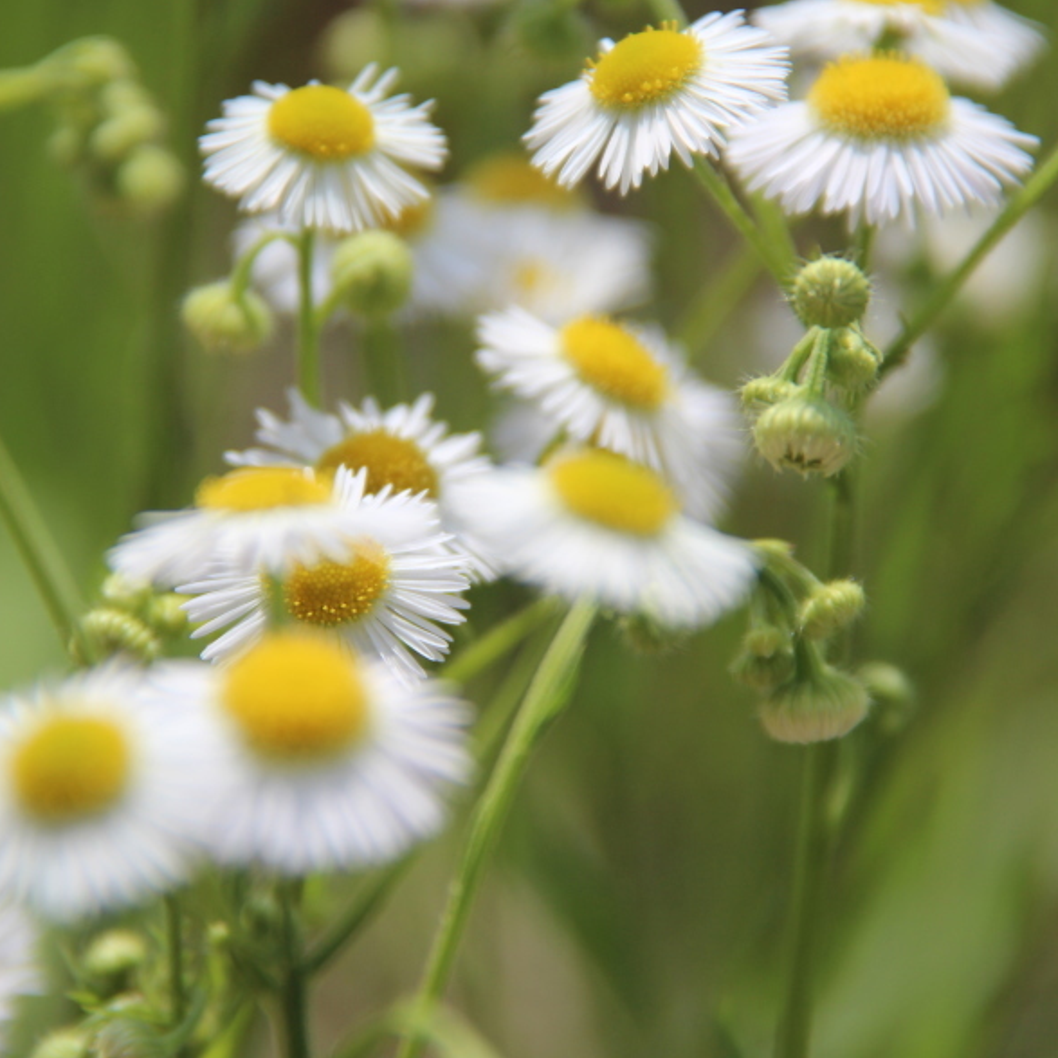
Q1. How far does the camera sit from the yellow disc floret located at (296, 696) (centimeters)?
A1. 10.8 centimeters

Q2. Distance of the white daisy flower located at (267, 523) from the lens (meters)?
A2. 0.113 meters

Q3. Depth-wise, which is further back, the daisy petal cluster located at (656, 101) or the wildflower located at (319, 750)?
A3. The daisy petal cluster

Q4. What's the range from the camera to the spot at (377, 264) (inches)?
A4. 5.7 inches

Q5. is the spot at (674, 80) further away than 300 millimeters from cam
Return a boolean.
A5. False

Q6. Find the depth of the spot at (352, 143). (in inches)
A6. 5.6 inches

